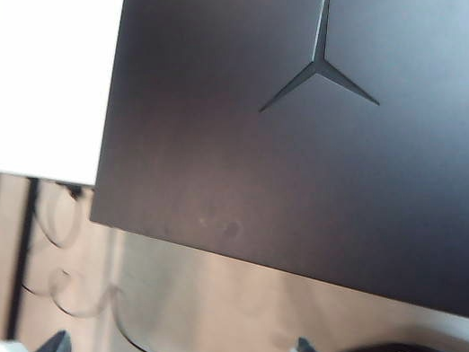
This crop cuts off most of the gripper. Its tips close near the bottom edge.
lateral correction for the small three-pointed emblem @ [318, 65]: Right
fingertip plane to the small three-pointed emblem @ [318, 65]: 13.0 centimetres
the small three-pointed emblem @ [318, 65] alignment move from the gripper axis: 5.2 centimetres right, then 2.6 centimetres up
